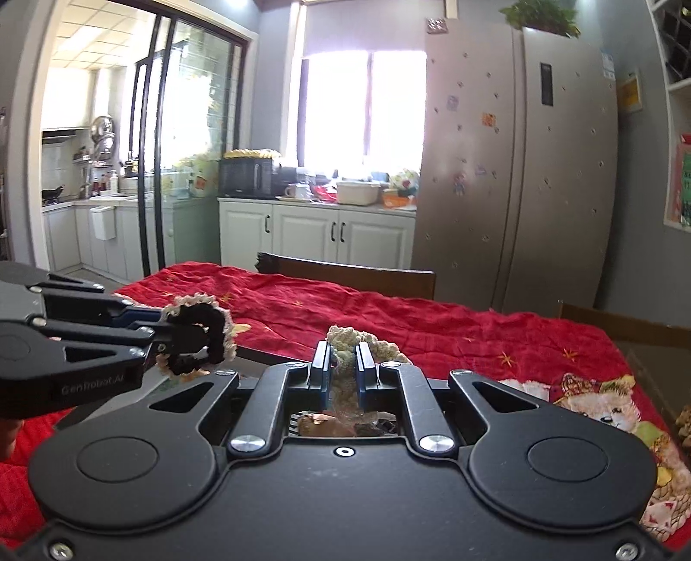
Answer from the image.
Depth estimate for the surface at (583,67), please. roughly 89.6cm
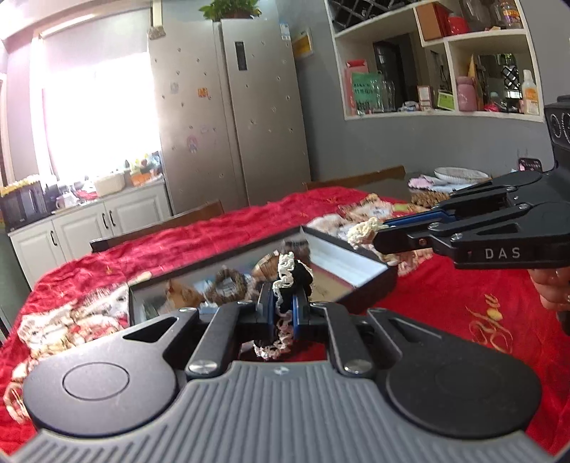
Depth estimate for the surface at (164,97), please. roughly 123.3cm
